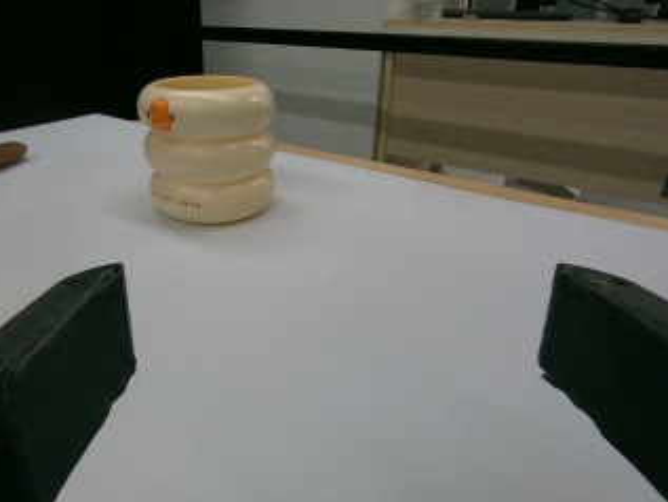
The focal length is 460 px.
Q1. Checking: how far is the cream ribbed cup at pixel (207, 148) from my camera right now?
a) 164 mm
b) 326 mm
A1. b

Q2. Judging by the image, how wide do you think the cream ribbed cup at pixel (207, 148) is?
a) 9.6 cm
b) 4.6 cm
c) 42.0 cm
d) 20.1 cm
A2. a

